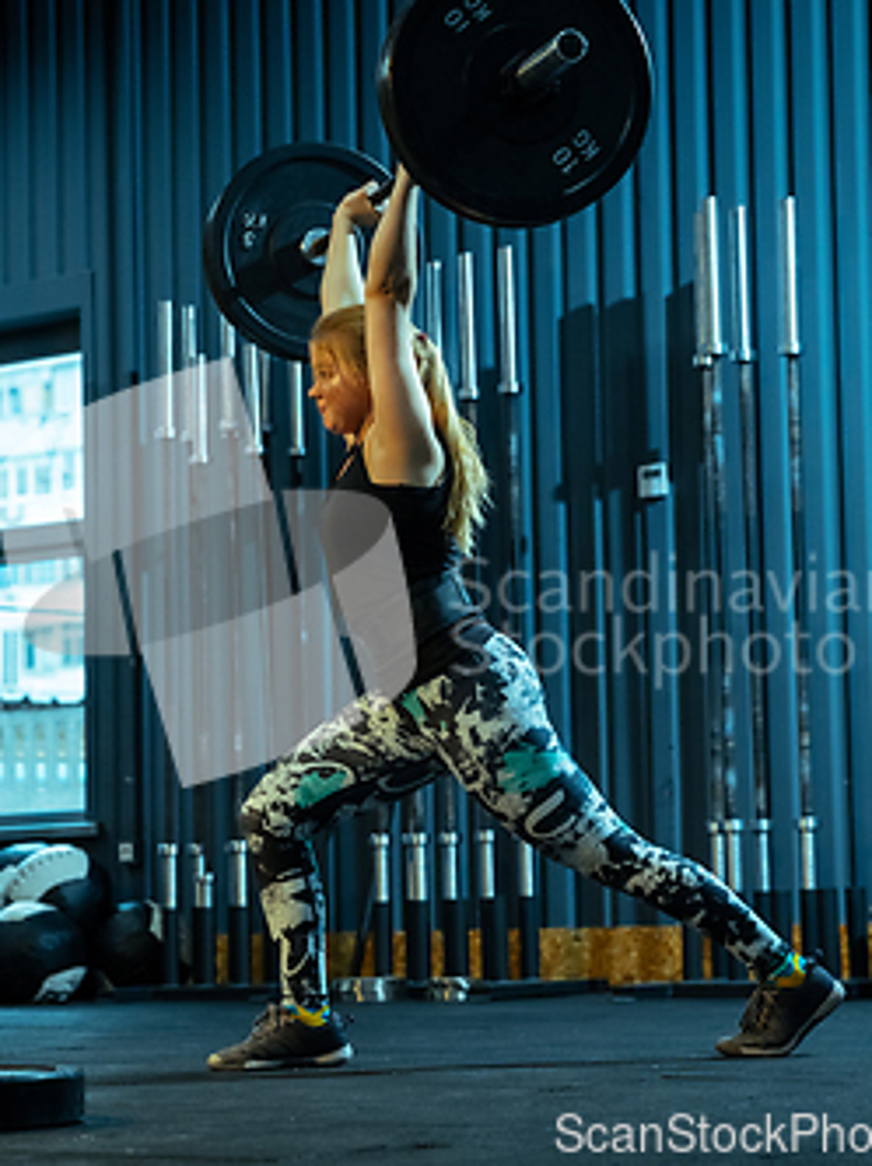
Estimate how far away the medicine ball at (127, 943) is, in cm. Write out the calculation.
Edge pixels: (127, 901), (127, 986)
Real span ~ 25.7 cm
Span in pixels = 986 - 901 = 85 px
Focal length ~ 2030 px
Depth = focal length * real span / span in pixels = 2030 * 25.7 / 85 = 613.8 cm
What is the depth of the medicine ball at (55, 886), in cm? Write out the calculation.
Edge pixels: (17, 866), (109, 908)
Real span ~ 30.7 cm
Span in pixels = sqrt((109 - 17)**2 + (908 - 866)**2) = 101 px
Depth = focal length * real span / span in pixels = 2030 * 30.7 / 101 = 617.0 cm
